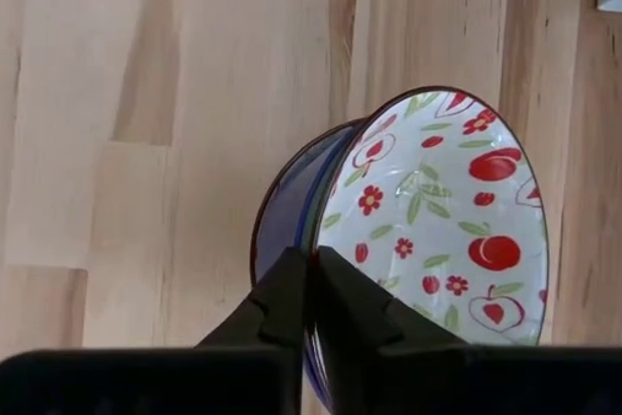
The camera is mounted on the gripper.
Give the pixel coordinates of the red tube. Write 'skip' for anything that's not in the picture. skip
